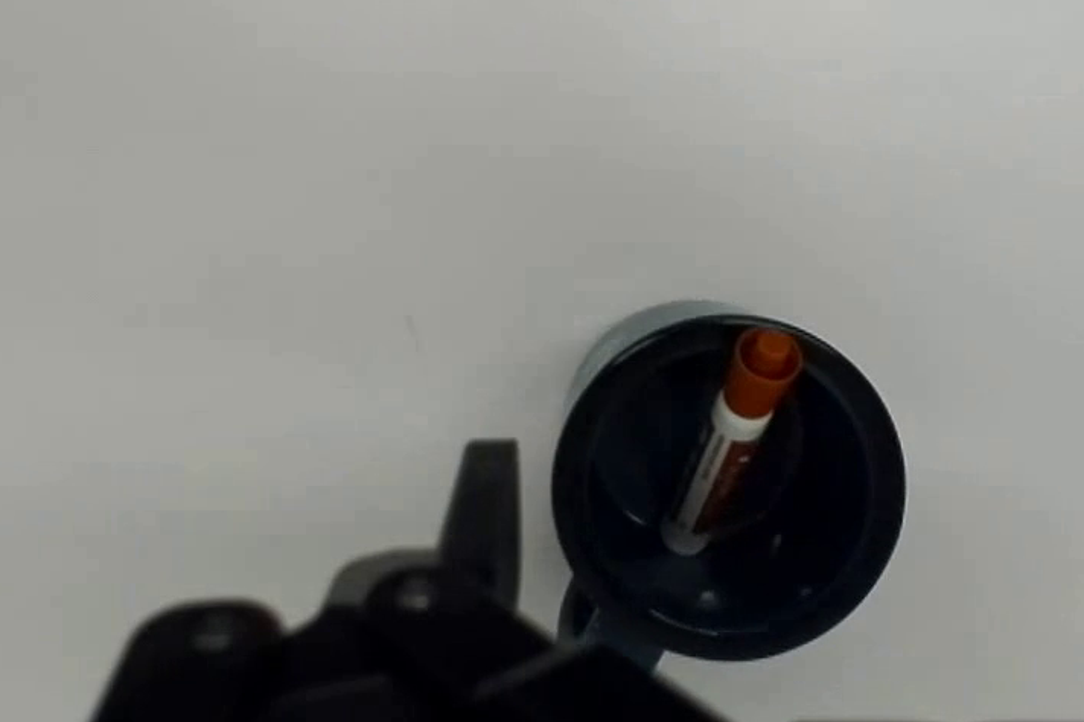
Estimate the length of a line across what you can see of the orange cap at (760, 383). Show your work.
Real size ~ 2.5 cm
Edge pixels: (750, 418), (776, 330)
Size in pixels = sqrt((776 - 750)**2 + (418 - 330)**2) = 92 px
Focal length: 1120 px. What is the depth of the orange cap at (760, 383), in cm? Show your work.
Depth = focal length * real size / size in pixels = 1120 * 2.5 / 92 = 30.4 cm
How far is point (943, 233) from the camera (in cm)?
40.7
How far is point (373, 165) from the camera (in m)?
0.40
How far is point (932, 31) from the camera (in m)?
0.40
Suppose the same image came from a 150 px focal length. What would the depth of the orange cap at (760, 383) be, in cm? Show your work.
Depth = focal length * real size / size in pixels = 150 * 2.5 / 92 = 4.1 cm
